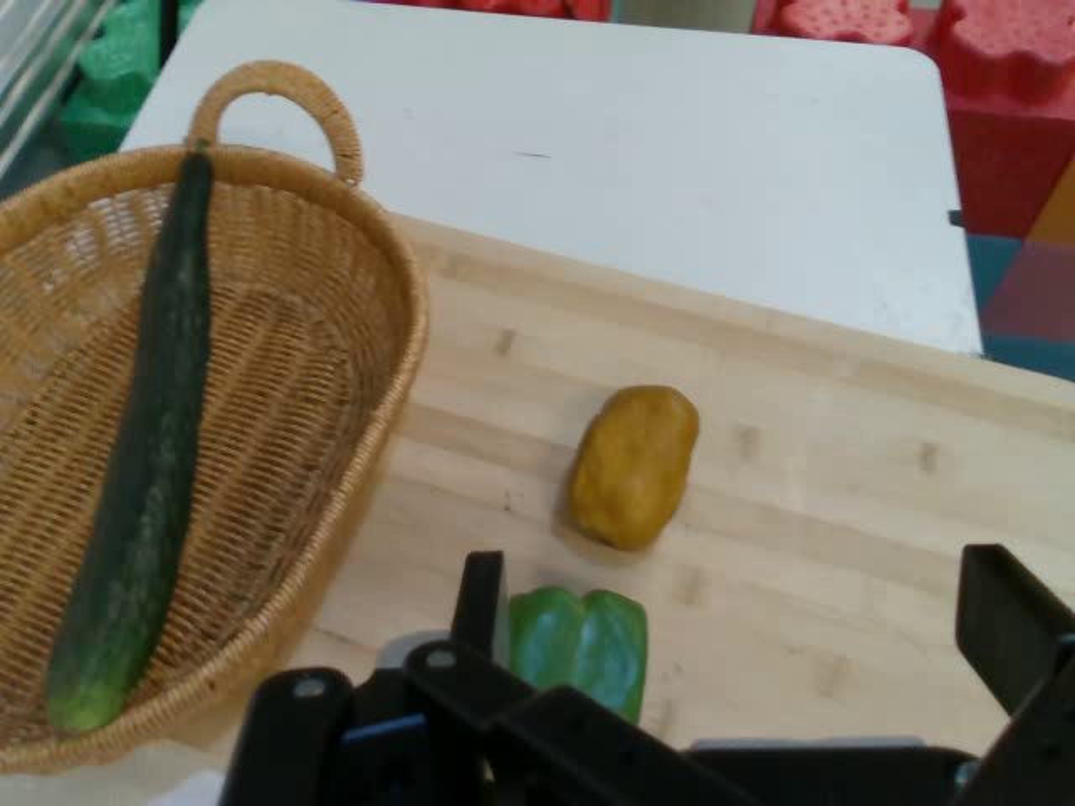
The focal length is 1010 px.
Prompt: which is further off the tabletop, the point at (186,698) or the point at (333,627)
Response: the point at (186,698)

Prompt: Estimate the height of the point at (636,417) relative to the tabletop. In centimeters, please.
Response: 5.0 cm

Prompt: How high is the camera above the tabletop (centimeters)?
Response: 46.0 cm

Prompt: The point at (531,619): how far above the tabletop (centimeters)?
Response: 6.0 cm

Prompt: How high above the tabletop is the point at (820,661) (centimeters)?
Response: 0.0 cm

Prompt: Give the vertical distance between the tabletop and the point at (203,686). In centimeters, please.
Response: 6.2 cm

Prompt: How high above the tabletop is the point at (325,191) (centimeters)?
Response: 7.4 cm

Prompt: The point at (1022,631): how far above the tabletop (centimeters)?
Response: 32.4 cm

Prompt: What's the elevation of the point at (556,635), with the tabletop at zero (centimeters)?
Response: 5.9 cm

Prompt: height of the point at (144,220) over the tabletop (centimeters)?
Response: 4.5 cm

